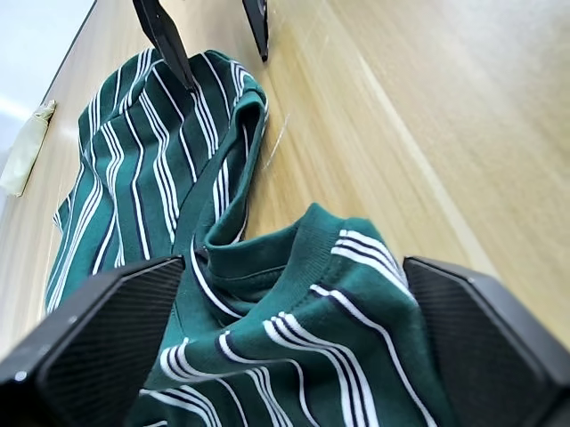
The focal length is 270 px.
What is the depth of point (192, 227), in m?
0.168
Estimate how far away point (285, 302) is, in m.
0.100
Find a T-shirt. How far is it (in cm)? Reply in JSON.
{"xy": [296, 328], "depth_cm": 9.1}
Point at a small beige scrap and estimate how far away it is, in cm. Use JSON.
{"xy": [24, 151], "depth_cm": 52.5}
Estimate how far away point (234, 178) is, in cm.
16.2
